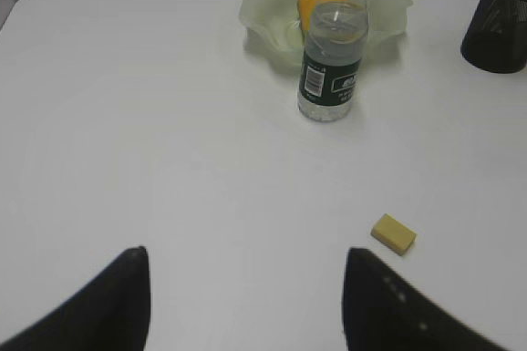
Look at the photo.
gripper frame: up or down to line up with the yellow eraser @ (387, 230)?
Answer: Down.
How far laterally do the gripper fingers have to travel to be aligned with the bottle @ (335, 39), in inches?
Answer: 3.5 in to the right.
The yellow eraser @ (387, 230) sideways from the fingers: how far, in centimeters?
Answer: 12.6 cm to the right.
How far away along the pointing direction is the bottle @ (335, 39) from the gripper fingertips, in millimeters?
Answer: 328 mm.
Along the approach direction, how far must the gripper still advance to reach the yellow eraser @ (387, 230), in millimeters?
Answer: 238 mm.
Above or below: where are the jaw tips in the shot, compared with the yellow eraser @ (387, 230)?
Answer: Below.
